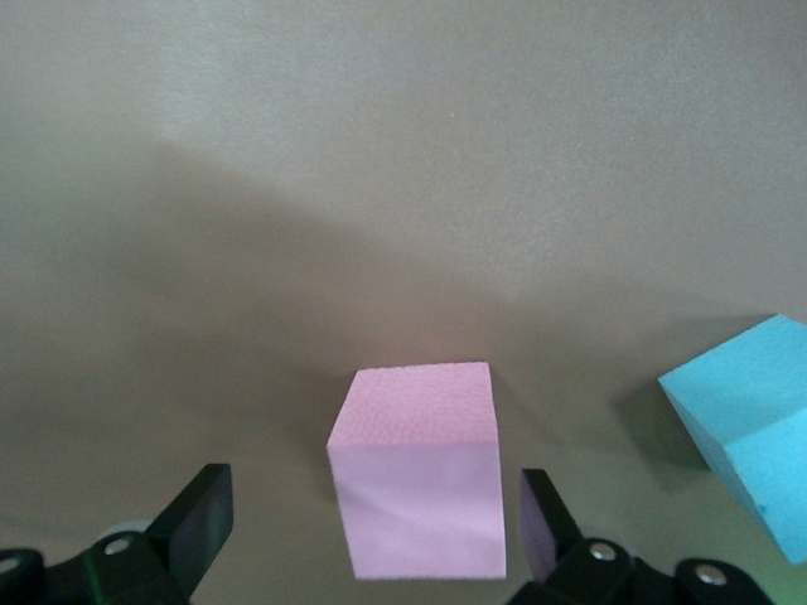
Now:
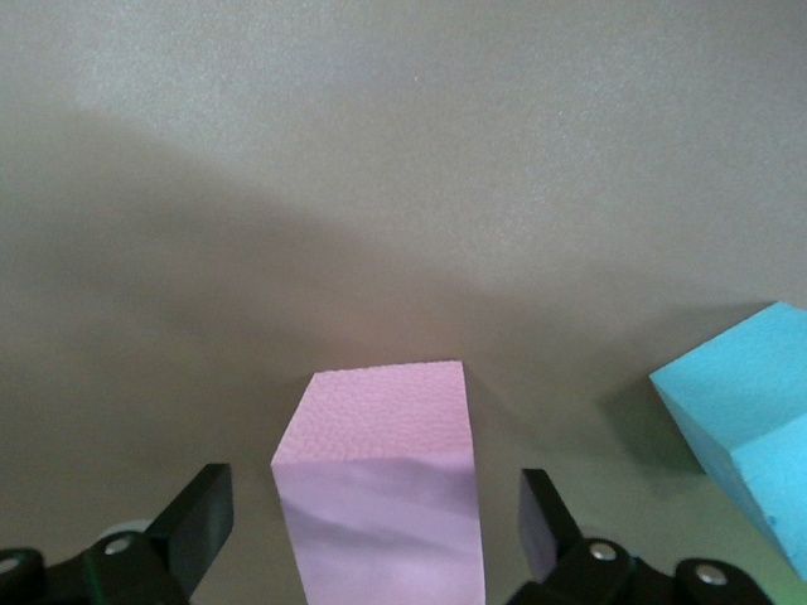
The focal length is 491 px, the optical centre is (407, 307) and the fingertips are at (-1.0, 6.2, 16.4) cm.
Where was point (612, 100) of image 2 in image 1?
[626, 133]
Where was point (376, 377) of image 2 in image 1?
[412, 375]
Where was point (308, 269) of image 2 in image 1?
[354, 280]
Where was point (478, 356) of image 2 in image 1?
[503, 358]
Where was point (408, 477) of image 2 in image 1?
[442, 461]
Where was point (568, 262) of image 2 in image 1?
[584, 276]
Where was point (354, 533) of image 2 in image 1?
[394, 509]
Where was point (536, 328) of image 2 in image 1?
[555, 334]
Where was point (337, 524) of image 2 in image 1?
[380, 501]
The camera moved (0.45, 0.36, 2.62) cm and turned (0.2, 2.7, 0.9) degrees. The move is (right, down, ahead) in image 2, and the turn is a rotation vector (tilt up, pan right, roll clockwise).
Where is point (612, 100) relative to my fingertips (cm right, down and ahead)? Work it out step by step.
Same point in image 1: (626, 133)
Lens distortion: small
Without the rotation = (626, 133) rotated by (-0.2, -2.7, -0.9) degrees = (596, 135)
Disparity in y = 135 - 100 = 35 px
Pixels from centre = 135 - 307 = -172 px
Depth = (focal length * move down - pixels from centre * move ahead) / disparity = (491 * 0.36 - (-172) * 2.62) / 35 = (176.76 - (-450.64)) / 35 = 627.4 / 35 = 17.9 cm
Right of the camera ≈ 7.6 cm
Down from the camera ≈ -7.7 cm
Offset = (right, down, depth) - fingertips = (7.6, -7.7, 17.9) - (-1.0, 6.2, 16.4) = (8.6, -13.9, 1.5) cm
Would closing now pinch that exact spot? no
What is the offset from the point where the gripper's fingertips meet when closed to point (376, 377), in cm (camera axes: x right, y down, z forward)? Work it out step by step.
Same point in image 1: (412, 375)
Lens distortion: small
Without the rotation = (412, 375) rotated by (-0.2, -2.7, -0.9) degrees = (390, 377)
Disparity in x = 390 - 376 = 14 px
Pixels from centre = 390 - 407 = -17 px
Depth = (focal length * move right - pixels from centre * move ahead) / disparity = (491 * 0.45 - (-17) * 2.62) / 14 = (220.95 - (-44.54)) / 14 = 265.49 / 14 = 19.0 cm
Right of the camera = (x - centre x) * depth / focal length = (376 - 407) * 19.0 / 491 = -1.2 cm
Down from the camera = (y - centre y) * depth / focal length = (377 - 307) * 19.0 / 491 = 2.7 cm
Offset = (right, down, depth) - fingertips = (-1.2, 2.7, 19.0) - (-1.0, 6.2, 16.4) = (-0.2, -3.5, 2.6) cm
Would closing now pinch that exact spot? no
